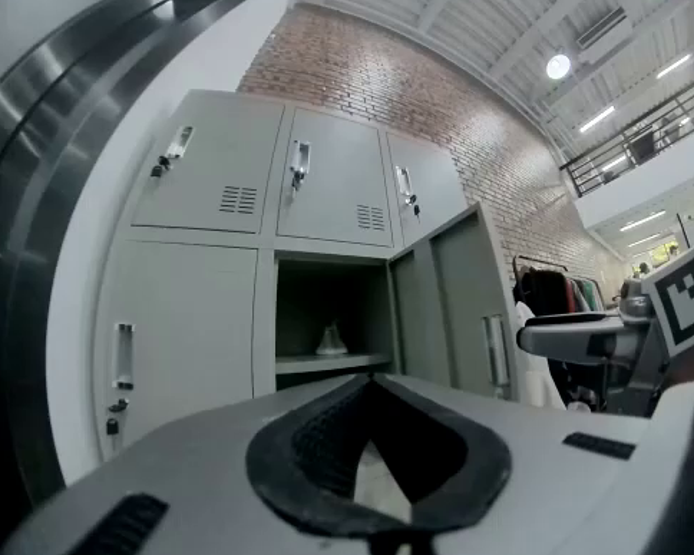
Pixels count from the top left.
Is point (x=519, y=182) more in the foreground than point (x=288, y=276)?
1. No
2. Yes
1
Tell me the distance between the camera and point (x=257, y=343).
1. 0.34 m
2. 0.51 m
3. 0.76 m
4. 1.13 m
1
Range to point (x=347, y=95)?
1. 1.29 m
2. 2.48 m
3. 4.76 m
1
Depth reading at point (x=439, y=92)?
1. 1.15 m
2. 1.96 m
2
How far is point (x=496, y=168) from me, looking through this camera?
1. 1.87 m
2. 1.12 m
1
Quick sanity check: point (x=496, y=157) more than 0.8 m out from the camera?
1. No
2. Yes
2
